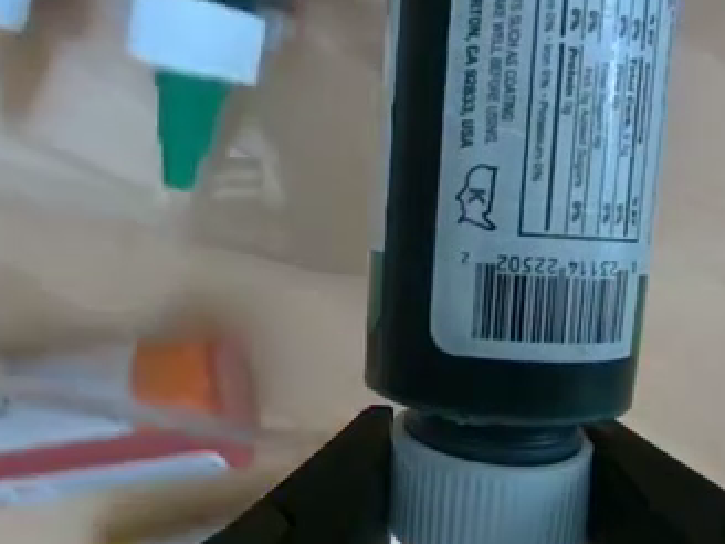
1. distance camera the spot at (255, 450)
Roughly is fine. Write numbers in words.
Two hundred nine millimetres
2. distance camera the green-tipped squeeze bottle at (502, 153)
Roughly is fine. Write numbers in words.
Seventy-six millimetres
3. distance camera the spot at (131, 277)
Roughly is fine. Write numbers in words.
Two hundred two millimetres
